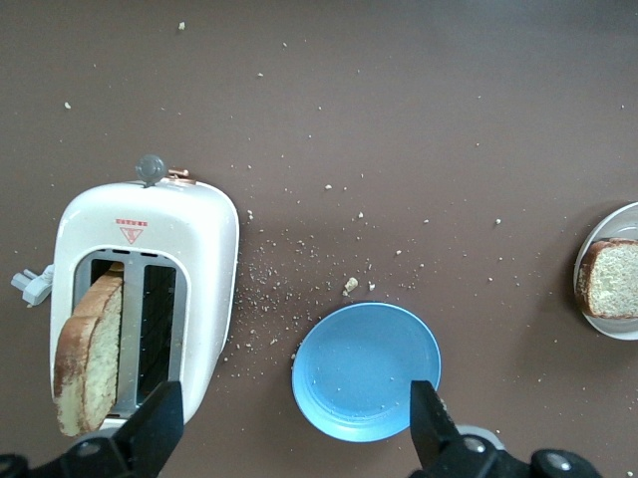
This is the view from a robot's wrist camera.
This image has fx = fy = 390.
- camera to the spot at (244, 61) distance pls
A: 44.0 centimetres
B: 24.8 centimetres
- A
- camera to the spot at (148, 29) distance pls
A: 22.3 centimetres
B: 11.8 centimetres
C: 42.3 centimetres
D: 6.2 centimetres
- C
- camera to the spot at (332, 296) distance pls
A: 50.3 centimetres
B: 95.0 centimetres
C: 26.6 centimetres
D: 179.6 centimetres
- A
- camera to the spot at (471, 100) distance pls
A: 104.0 centimetres
B: 70.5 centimetres
C: 32.3 centimetres
D: 47.7 centimetres
- D
- camera to the spot at (151, 287) distance pls
A: 32.9 centimetres
B: 8.9 centimetres
C: 13.7 centimetres
D: 21.3 centimetres
- A
- camera to the spot at (365, 59) distance pls
A: 45.5 centimetres
B: 99.4 centimetres
- A
- How far off is the spot at (546, 27) from whoever took this picture?
A: 47.2 centimetres
B: 91.7 centimetres
- A
